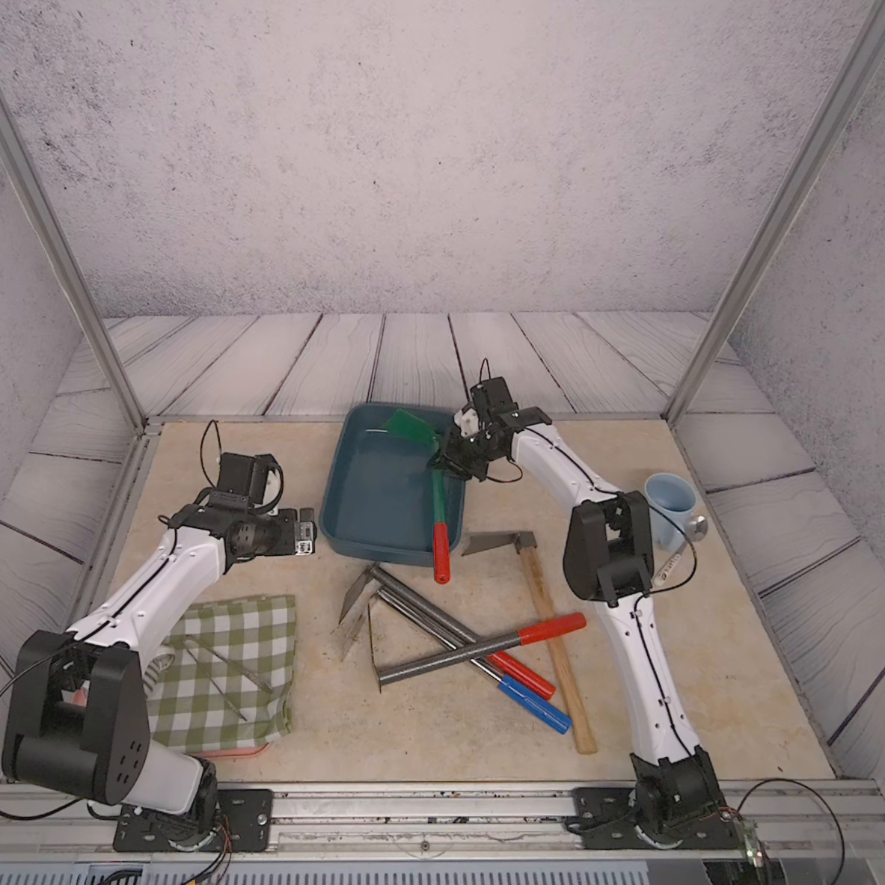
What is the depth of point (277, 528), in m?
0.792
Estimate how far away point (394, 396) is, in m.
1.232
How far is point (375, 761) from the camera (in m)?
0.804
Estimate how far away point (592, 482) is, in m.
0.721
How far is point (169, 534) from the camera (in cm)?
60.2
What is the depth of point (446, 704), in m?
0.850
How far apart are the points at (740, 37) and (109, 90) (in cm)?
86.4
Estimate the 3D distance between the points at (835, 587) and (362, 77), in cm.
101.2
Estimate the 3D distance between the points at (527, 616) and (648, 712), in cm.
28.3
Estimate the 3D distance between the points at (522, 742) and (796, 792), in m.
0.374
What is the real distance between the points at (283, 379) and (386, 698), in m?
0.664
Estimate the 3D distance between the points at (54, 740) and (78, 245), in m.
0.825
